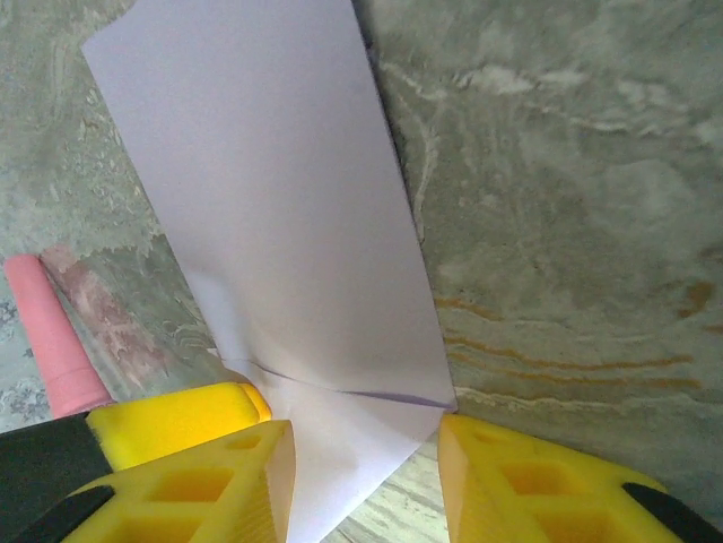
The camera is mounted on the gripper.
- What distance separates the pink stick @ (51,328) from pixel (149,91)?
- about 25.7 cm
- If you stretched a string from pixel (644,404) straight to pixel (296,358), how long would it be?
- about 8.3 cm
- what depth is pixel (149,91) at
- about 12.2 cm
